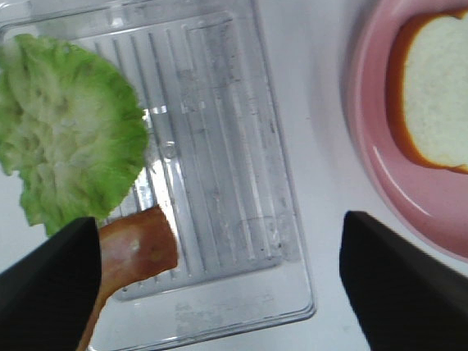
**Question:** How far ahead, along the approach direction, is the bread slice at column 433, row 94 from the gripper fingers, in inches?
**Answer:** 5.3 in

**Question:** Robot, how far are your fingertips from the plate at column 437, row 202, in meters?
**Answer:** 0.209 m

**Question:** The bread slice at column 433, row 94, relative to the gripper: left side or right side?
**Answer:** right

